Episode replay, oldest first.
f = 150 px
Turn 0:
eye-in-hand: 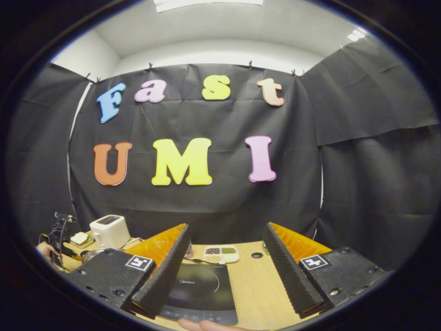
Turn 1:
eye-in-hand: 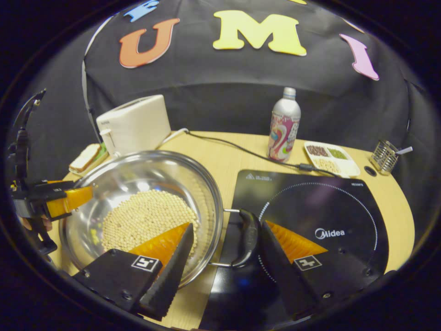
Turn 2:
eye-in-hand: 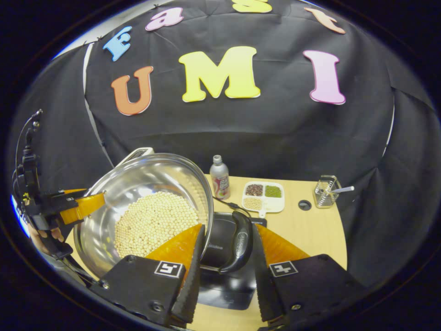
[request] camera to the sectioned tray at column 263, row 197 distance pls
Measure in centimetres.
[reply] About 52.9 cm.
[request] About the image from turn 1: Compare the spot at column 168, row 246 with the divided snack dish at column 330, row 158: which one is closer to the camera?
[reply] The spot at column 168, row 246, it seems.
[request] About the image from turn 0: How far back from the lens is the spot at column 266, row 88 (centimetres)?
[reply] Roughly 92.1 cm.
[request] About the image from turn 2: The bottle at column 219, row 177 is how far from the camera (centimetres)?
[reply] Somewhere near 49.8 cm.
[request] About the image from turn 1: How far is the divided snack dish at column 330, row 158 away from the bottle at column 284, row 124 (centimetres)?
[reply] Roughly 19.1 cm.
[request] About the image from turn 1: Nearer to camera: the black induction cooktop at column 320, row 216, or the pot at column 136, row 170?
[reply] The black induction cooktop, I think.
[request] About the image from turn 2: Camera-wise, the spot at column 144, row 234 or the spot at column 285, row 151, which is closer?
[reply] It looks like the spot at column 144, row 234 is nearer.
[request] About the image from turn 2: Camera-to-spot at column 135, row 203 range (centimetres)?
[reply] The spot at column 135, row 203 sits about 25.8 cm away.
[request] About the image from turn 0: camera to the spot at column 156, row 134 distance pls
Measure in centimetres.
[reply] It's about 86.0 cm away.
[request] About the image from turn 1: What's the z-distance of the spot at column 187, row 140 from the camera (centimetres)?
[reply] Depth: 46.6 cm.
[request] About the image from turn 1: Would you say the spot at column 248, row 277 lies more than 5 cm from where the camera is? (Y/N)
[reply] Y
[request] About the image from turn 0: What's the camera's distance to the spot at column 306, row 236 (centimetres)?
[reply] Depth: 79.8 cm.
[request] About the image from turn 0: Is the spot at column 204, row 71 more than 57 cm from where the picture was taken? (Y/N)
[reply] Y
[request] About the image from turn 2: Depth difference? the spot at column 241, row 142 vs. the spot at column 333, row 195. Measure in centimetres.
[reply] The spot at column 241, row 142 sits 30.7 cm further back.
